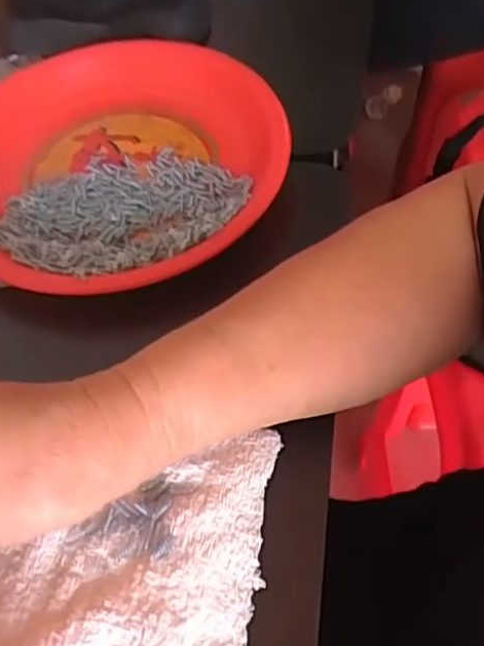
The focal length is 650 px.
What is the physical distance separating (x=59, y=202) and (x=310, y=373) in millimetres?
235

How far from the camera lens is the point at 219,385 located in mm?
257

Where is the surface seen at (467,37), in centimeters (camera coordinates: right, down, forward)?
(38.0, -48.1, 112.7)

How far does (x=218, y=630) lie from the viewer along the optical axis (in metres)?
0.255

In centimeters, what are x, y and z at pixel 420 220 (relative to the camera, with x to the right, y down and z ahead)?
(8.9, -5.1, 32.8)

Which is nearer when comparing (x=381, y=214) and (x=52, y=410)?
(x=52, y=410)

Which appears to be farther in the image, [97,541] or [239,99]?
[239,99]

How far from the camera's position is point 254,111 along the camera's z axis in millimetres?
452

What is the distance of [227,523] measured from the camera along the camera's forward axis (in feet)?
0.914

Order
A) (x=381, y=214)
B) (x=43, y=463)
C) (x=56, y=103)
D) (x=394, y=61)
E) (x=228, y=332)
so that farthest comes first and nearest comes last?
(x=394, y=61) > (x=56, y=103) > (x=381, y=214) > (x=228, y=332) > (x=43, y=463)

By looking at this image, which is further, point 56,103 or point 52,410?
point 56,103

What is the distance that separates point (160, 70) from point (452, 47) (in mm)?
843

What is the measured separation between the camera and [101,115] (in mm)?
491

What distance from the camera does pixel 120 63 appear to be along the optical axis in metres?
0.493

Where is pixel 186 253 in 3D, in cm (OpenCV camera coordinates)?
(-3.2, -4.0, 38.4)

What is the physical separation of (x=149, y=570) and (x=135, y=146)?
30.5 centimetres

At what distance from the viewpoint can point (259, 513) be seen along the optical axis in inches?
11.40

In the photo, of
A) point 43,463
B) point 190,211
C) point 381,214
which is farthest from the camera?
point 190,211

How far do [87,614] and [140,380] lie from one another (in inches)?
3.93

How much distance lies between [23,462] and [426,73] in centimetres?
110.4

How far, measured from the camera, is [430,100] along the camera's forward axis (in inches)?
46.07

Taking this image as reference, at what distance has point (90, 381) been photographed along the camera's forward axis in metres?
0.244
